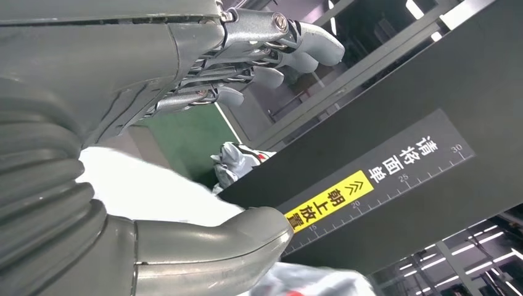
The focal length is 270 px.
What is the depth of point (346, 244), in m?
0.269
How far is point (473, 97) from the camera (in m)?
0.227
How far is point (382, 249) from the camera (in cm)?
25.8
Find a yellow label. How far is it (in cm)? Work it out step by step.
Location: (353, 187)
Edges: (323, 192), (334, 211)
Size in pixels = √((334 − 323)² + (211 − 192)²) = 22 px
Physical size ≈ 2.2 cm
Distance = focal length × physical size ÷ size in pixels = 270 × 2.2 ÷ 22 = 27.0 cm
